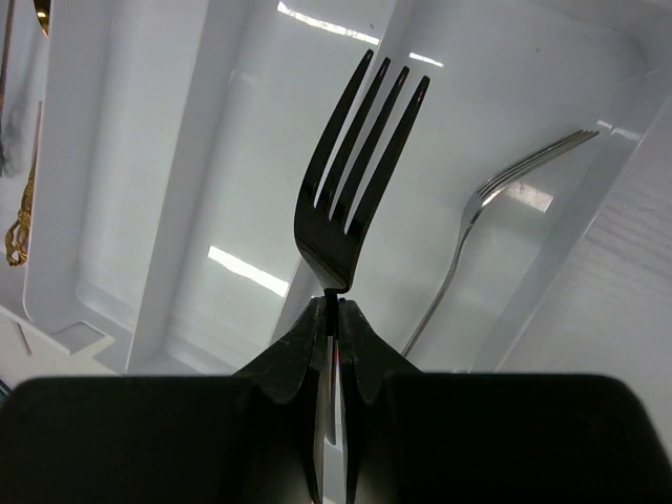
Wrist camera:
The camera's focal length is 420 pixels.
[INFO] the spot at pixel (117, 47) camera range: 232 mm.
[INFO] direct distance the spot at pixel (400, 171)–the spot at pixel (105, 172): 185 mm.
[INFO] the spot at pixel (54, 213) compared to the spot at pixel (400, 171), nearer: The spot at pixel (400, 171).
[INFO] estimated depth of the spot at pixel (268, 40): 206 mm.
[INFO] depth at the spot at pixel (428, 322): 219 mm.
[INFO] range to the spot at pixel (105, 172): 258 mm.
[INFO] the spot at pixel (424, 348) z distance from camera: 223 mm.
